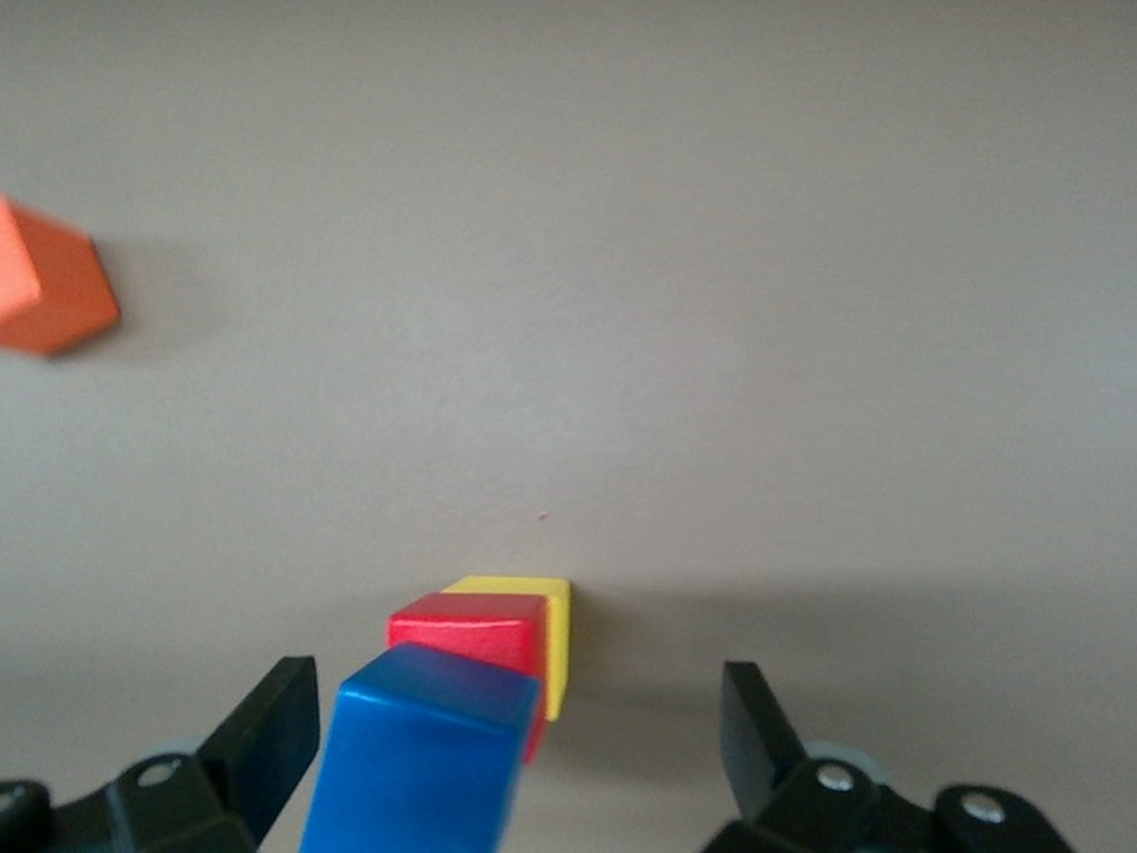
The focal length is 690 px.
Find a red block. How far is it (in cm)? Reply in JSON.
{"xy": [464, 635], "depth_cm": 22.6}
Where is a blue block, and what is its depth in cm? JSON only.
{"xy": [427, 756], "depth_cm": 17.5}
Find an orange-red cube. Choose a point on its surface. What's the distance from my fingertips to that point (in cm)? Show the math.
Where the fingertips would meet: pixel (527, 679), depth: about 16.4 cm
Orange-red cube: pixel (52, 281), depth: about 31.3 cm
Ahead = object depth - fingertip depth = 31.3 - 16.4 = 14.9 cm
Right of the fingertips: about -22.9 cm
Down from the fingertips: about -12.8 cm
Straight-line distance = sqrt(ahead^2 + right^2 + down^2) = sqrt(14.9^2 + (-22.9)^2 + (-12.8)^2) = 30.2 cm
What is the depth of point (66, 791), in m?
0.340
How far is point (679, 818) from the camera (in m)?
0.312
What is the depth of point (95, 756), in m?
0.340
